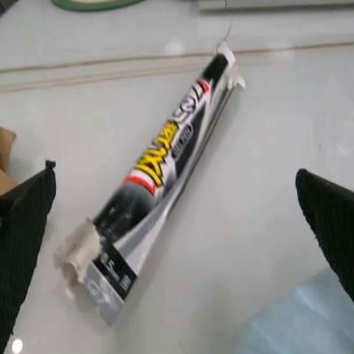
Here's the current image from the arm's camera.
Along the optical axis, what's the offset from the worktop @ x=305, y=118 to pixel x=151, y=21 in centimeters?
=> approx. 12.5 centimetres
What's the depth to the black-and-silver wrapper @ x=157, y=180 in centimeters?
=> approx. 17.5 centimetres
How far does the camera sit from pixel x=237, y=100 in centimeters?
=> approx. 26.3 centimetres
Work out how far pixel x=229, y=199 is from the camera's viewpoint. Answer in centimeters.
=> approx. 19.8 centimetres
